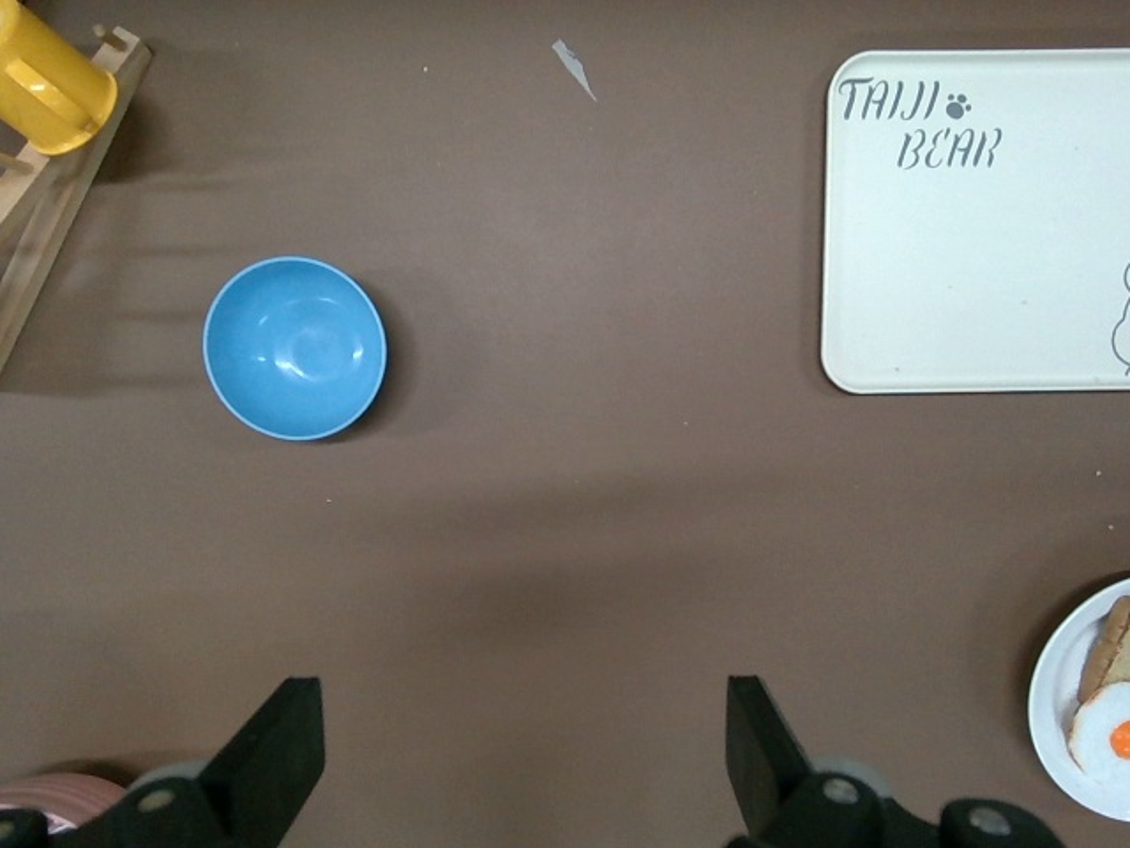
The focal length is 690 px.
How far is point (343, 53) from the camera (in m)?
0.520
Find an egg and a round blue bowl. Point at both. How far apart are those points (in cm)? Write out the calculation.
Egg: pixel (1100, 728), depth ≈ 56.8 cm
Round blue bowl: pixel (295, 352), depth ≈ 53.8 cm
Offset in the image plane ≈ 73.0 cm
Depth offset = 56.8 - 53.8 = 3.0 cm
Straight-line distance = sqrt(offset in the image plane^2 + depth offset^2) = sqrt(73.0^2 + 3.0^2) = 73.1 cm
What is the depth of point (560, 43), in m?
0.522
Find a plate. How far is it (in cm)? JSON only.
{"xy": [1053, 705], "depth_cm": 58.2}
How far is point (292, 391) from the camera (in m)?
0.540
